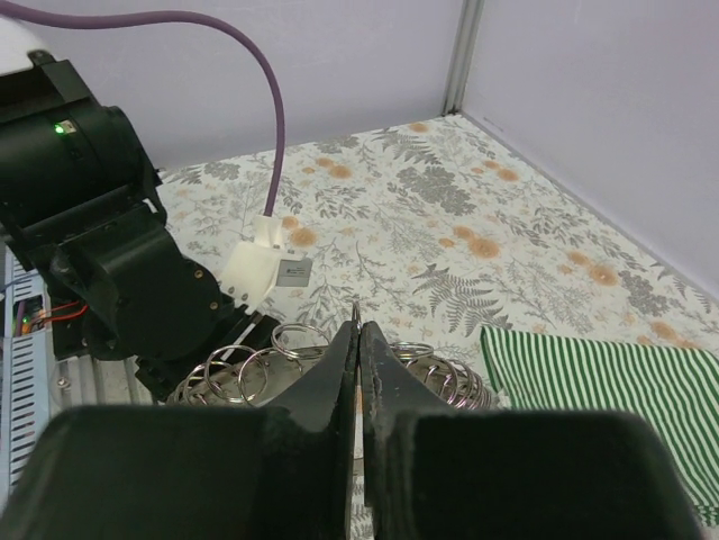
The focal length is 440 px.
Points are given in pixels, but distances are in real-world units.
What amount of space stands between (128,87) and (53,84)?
0.539 m

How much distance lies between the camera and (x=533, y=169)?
816 mm

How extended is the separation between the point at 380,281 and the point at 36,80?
1.382 ft

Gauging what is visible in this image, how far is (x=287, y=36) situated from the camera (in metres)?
0.743

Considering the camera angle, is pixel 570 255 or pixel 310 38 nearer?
pixel 570 255

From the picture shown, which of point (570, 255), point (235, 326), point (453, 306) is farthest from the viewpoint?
point (570, 255)

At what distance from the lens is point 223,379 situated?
12.80 inches

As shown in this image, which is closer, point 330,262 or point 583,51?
point 330,262

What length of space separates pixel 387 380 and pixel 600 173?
2.562 feet

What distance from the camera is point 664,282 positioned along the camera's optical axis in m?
0.626

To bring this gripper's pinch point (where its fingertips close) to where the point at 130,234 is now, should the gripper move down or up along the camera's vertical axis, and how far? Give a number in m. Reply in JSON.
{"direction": "up", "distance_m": 0.040}

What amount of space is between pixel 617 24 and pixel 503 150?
270mm

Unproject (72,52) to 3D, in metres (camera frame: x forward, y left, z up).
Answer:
(0.621, 0.416, 0.318)

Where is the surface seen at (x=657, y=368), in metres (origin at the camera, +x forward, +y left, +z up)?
(0.510, -0.345, -0.109)

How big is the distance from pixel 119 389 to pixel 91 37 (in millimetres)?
507

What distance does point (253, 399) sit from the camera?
13.24 inches

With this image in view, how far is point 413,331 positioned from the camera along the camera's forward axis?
531mm

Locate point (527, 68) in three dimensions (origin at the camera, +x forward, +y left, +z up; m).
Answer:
(0.804, -0.302, 0.381)

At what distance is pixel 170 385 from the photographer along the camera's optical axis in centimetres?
31.7

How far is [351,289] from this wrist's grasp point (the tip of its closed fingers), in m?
0.421

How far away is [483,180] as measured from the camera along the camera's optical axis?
0.778 m

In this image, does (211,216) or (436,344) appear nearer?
(436,344)

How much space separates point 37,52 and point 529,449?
30.3 cm

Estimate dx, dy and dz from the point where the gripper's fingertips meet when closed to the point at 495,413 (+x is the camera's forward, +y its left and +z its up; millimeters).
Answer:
(-115, -11, 8)

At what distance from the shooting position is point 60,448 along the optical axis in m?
0.033

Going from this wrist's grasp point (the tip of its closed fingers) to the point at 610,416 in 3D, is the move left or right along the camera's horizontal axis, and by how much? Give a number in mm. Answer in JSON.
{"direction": "right", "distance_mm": 20}

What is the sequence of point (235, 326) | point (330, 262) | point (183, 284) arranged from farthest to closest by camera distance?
1. point (330, 262)
2. point (235, 326)
3. point (183, 284)
